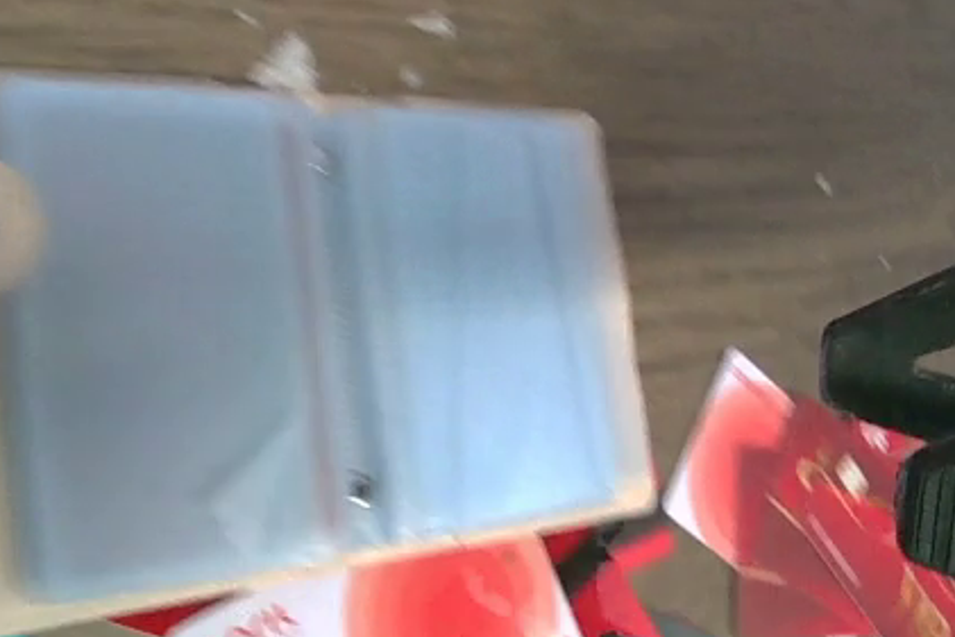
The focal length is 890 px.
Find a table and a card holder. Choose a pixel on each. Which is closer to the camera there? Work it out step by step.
Table: at (772, 23), depth ≈ 27.9 cm
Card holder: at (275, 352), depth ≈ 17.5 cm
Depths: 17.5 < 27.9
Closer: card holder
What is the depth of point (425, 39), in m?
0.217
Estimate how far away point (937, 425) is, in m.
0.147
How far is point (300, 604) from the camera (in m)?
0.184
